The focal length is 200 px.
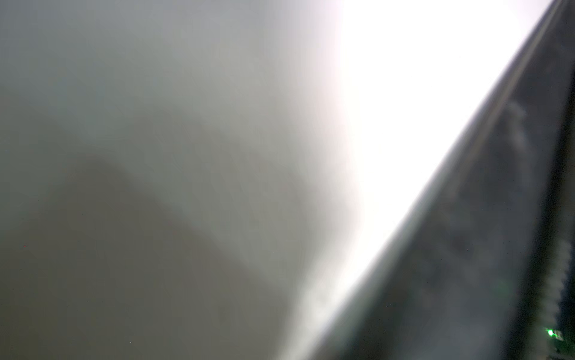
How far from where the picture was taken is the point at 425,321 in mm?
70

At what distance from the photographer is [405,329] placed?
0.09m

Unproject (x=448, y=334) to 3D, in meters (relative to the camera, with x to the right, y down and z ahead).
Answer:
(0.075, 0.067, 0.094)

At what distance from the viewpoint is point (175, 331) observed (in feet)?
0.19

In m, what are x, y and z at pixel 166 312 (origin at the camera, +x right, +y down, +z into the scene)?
(-0.035, 0.036, 0.059)

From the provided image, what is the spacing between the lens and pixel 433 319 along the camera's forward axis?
0.309 feet

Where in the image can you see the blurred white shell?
(420,93)

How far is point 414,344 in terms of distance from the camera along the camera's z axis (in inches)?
3.25

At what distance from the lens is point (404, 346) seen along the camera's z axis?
82 millimetres

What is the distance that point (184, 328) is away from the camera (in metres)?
0.06

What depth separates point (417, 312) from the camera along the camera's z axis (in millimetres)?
74
